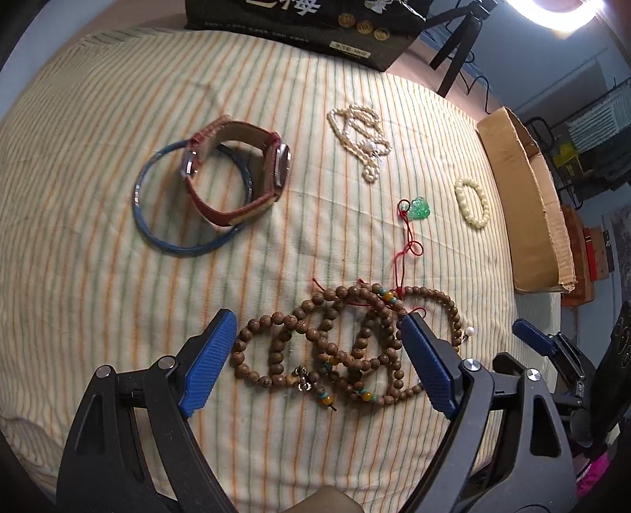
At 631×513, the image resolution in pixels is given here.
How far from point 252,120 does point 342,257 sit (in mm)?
107

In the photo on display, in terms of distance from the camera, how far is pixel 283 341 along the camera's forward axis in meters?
0.12

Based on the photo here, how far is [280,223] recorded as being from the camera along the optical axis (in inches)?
5.23

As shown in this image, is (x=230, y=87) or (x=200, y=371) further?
(x=230, y=87)

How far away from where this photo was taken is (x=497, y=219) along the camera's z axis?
0.23 meters

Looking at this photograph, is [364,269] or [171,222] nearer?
[171,222]

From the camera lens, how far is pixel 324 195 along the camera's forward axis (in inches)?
5.81

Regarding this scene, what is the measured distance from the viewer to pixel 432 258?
168 mm

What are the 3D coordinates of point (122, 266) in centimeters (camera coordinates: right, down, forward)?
(-9.9, 0.9, 9.5)

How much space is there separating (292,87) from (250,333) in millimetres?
179

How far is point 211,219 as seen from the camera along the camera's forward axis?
0.362 feet

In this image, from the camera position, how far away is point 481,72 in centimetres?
58.1

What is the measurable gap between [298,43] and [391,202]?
18.7 cm

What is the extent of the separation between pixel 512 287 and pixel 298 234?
25.6 centimetres

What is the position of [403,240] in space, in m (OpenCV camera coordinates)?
(0.061, -0.006, 0.162)

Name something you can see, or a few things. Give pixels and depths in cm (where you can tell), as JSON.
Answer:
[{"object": "watch", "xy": [241, 166], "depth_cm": 13.1}, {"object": "green jade pendant", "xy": [420, 208], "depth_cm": 17.2}, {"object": "wooden bead strand", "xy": [347, 347]}, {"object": "pearl necklace", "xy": [363, 138]}, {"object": "blue bangle", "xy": [185, 201]}]

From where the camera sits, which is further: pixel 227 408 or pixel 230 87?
pixel 230 87

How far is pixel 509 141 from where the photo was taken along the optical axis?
21.3 cm
